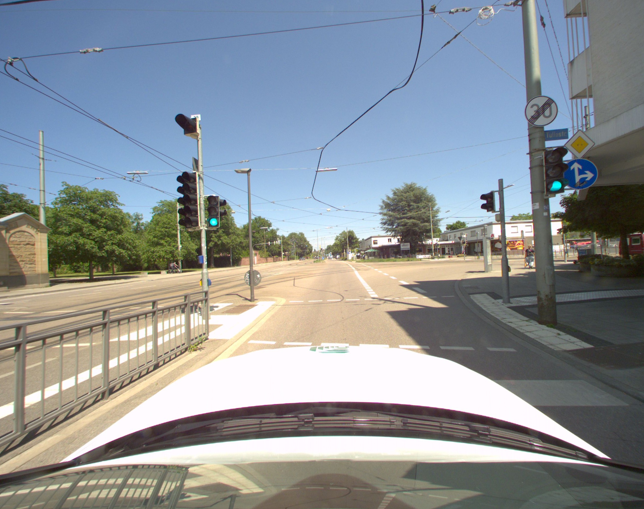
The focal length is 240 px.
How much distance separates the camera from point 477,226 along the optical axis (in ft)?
181

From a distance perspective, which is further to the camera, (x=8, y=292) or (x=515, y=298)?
(x=8, y=292)

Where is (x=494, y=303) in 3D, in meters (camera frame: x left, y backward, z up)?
(-4.83, -6.71, -1.35)

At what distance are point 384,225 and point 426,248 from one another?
14.7 m

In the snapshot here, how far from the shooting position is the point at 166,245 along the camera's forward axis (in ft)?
113

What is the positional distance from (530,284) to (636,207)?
5592 millimetres

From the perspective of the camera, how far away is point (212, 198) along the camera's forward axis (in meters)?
6.34

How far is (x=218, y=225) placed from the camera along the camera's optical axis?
6399 millimetres

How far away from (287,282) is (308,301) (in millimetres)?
6604

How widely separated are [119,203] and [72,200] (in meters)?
3.49

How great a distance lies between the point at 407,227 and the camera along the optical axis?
59.9 meters

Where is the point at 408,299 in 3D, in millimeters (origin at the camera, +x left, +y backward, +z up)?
(-2848, -7943, -1469)

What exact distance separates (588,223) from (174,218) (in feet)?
141

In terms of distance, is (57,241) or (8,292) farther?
(57,241)

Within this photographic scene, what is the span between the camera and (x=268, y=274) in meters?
23.9

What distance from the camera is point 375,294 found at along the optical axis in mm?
9128

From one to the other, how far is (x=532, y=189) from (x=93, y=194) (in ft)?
109

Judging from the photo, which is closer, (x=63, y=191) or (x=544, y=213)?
(x=544, y=213)

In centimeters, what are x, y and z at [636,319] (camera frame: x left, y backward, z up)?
(-582, -439, -119)

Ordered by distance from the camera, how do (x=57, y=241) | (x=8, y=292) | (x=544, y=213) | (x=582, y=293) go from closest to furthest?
(x=544, y=213)
(x=582, y=293)
(x=8, y=292)
(x=57, y=241)

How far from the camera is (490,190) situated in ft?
22.6

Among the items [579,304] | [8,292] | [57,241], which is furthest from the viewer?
[57,241]

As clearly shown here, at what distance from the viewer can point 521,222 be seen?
162 ft
